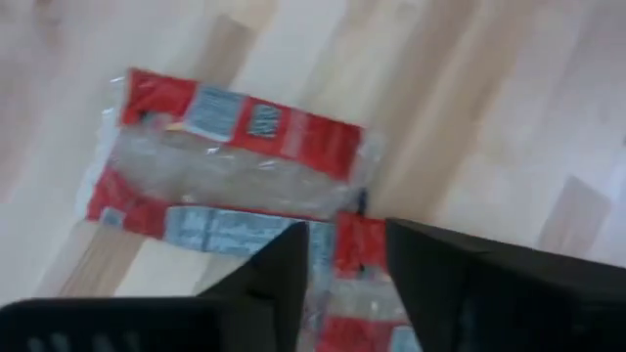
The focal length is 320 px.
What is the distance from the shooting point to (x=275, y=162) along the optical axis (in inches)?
8.86

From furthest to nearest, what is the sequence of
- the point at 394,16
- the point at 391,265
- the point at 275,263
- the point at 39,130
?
the point at 394,16
the point at 39,130
the point at 391,265
the point at 275,263

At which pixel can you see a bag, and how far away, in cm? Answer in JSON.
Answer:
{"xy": [230, 155], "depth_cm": 22.2}

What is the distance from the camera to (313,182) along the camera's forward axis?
0.756 feet

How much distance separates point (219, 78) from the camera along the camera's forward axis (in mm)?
224

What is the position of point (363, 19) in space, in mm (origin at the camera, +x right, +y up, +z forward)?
(36, 121, 237)

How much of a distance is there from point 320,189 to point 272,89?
8.0 cm

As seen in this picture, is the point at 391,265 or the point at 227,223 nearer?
the point at 391,265

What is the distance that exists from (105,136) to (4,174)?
63 millimetres

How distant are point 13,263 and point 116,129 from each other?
0.344 ft

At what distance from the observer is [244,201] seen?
0.733ft

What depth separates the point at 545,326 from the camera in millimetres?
41

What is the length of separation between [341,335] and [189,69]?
0.712 ft

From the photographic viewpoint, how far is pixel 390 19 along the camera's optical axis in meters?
0.240

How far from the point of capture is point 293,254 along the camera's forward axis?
0.253ft

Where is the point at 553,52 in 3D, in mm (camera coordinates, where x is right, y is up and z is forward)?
(194, 104, 256)

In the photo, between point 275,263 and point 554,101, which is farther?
point 554,101

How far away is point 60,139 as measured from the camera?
20.7cm
